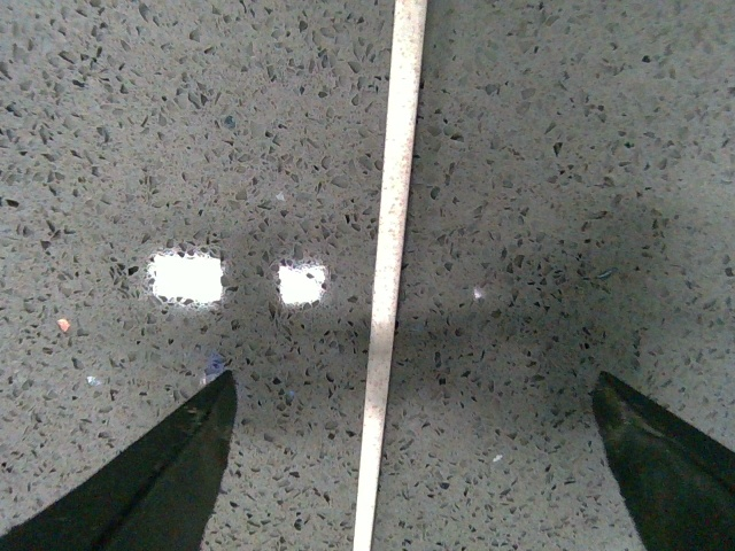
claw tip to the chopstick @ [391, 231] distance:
4.0 centimetres.
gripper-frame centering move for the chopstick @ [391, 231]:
0.2 centimetres to the left / 2.1 centimetres up.
